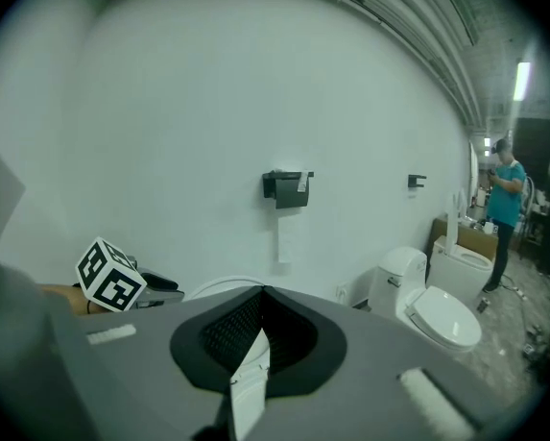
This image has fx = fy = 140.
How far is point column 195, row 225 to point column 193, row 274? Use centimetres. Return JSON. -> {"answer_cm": 23.2}
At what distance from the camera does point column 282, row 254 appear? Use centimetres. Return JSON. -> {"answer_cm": 60.6}
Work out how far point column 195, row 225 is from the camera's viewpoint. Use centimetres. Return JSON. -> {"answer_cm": 53.1}
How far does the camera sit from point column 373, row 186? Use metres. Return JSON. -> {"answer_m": 0.758}
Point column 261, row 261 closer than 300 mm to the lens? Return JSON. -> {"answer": false}
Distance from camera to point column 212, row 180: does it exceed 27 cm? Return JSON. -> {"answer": true}
